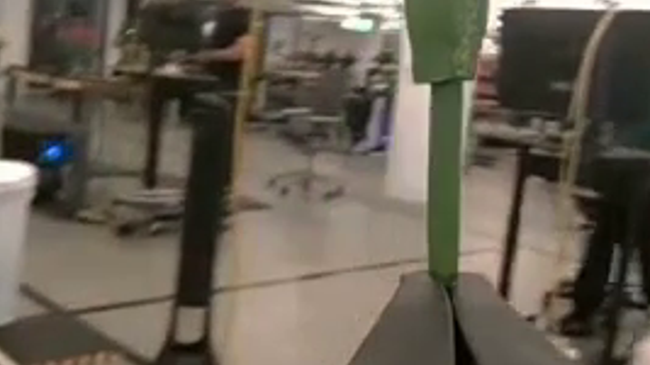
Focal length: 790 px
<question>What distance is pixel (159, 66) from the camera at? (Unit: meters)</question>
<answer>4.75</answer>
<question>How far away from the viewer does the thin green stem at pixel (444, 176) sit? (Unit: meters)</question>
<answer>0.11</answer>
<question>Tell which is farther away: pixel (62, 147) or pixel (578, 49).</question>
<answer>pixel (62, 147)</answer>
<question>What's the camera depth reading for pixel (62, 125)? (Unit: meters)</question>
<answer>5.00</answer>
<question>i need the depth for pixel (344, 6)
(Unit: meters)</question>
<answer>5.41</answer>
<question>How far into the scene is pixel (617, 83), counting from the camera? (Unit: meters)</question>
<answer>2.76</answer>
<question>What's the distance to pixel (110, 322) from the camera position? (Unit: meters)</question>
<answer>3.28</answer>
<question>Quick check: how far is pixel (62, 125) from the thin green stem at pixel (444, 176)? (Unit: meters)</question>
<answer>5.17</answer>
